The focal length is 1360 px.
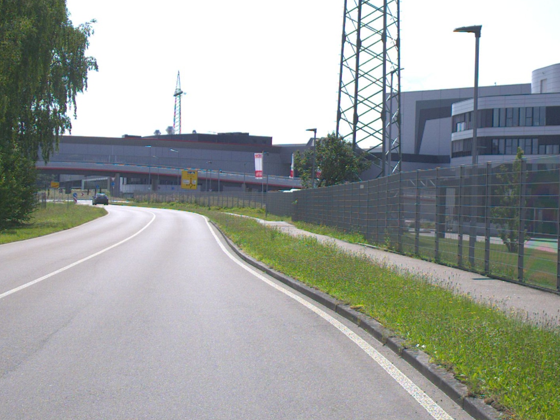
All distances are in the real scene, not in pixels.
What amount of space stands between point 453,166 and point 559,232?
30.9 ft

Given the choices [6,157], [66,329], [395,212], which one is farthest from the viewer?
[6,157]

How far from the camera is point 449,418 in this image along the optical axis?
30.9 ft

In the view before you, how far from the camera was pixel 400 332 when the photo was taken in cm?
1428

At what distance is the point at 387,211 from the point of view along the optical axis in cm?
4084

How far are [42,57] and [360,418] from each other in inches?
1916

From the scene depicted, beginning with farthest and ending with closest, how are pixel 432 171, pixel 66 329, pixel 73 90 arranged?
pixel 73 90 → pixel 432 171 → pixel 66 329

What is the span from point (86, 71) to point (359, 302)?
5336cm

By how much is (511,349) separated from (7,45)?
37.7 meters

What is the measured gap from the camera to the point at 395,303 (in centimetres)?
1703

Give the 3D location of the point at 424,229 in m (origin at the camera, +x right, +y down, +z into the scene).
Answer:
(3.57, 0.48, 33.83)

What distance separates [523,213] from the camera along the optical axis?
23836 millimetres

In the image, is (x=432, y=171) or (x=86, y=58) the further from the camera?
(x=86, y=58)

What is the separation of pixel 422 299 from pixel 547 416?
869 centimetres

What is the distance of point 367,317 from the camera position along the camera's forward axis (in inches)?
635

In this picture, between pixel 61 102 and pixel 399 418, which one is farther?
pixel 61 102

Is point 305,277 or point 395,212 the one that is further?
point 395,212

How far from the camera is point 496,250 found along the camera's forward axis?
84.0 ft

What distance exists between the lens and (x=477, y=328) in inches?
563

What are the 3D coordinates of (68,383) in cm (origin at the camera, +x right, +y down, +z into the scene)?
(-172, 140, 1105)

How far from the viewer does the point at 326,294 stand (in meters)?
19.8

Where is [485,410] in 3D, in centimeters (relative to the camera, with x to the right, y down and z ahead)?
(139, 135, 928)

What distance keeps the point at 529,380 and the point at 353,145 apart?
70336mm
